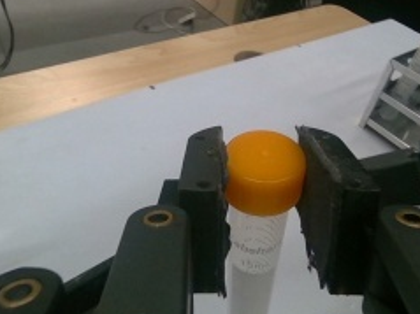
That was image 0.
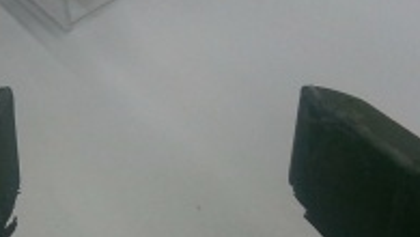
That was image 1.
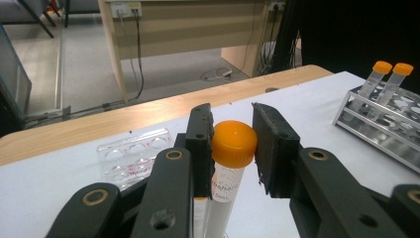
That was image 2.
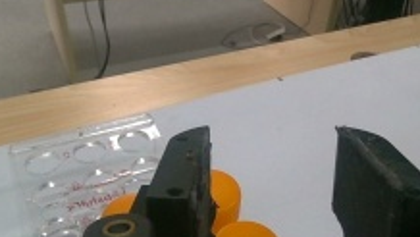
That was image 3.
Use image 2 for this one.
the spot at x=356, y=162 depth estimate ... 0.330m
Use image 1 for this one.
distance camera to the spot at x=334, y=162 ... 0.093m
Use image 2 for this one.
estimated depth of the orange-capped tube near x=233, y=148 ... 0.093m
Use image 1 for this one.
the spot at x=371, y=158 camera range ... 0.084m
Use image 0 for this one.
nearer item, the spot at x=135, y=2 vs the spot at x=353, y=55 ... the spot at x=353, y=55
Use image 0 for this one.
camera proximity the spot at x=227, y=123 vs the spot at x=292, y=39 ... the spot at x=227, y=123
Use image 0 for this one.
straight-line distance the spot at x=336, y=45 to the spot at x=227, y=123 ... 0.222m
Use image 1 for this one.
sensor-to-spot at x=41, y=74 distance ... 0.267m
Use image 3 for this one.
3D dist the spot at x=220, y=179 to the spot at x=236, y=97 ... 0.263m
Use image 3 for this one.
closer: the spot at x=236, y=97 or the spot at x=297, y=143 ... the spot at x=297, y=143
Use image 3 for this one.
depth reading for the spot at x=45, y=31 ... 2.068m
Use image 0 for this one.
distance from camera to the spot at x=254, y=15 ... 1.815m
